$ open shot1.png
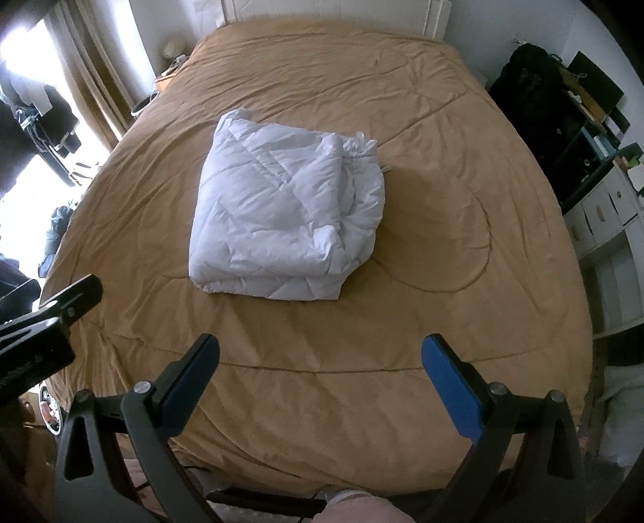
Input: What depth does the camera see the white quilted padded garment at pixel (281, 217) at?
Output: 33 cm
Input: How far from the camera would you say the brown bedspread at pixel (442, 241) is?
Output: 43 cm
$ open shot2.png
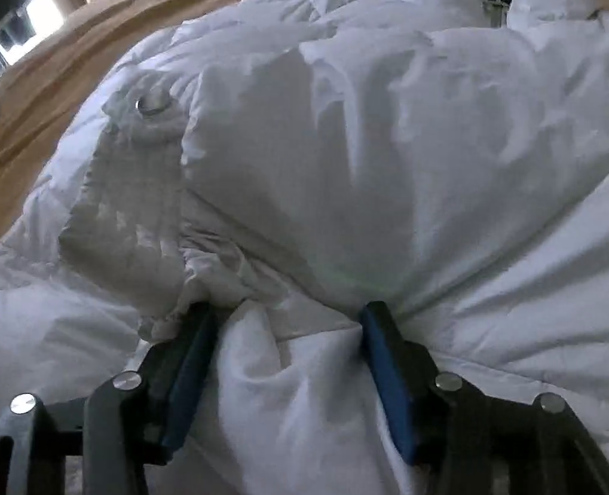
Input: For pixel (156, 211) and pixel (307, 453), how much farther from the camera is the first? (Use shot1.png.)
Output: 18 cm
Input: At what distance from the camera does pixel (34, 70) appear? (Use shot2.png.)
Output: 32 cm
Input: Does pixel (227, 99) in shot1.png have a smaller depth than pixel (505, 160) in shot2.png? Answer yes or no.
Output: No
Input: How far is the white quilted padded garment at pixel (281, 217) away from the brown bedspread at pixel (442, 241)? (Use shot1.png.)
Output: 31 cm
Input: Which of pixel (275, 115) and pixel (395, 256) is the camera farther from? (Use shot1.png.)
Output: Pixel (275, 115)
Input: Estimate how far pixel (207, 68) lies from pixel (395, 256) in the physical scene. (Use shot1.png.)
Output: 114 cm
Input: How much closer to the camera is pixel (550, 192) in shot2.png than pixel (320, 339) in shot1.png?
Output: 25 cm
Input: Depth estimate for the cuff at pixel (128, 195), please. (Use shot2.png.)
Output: 11 cm
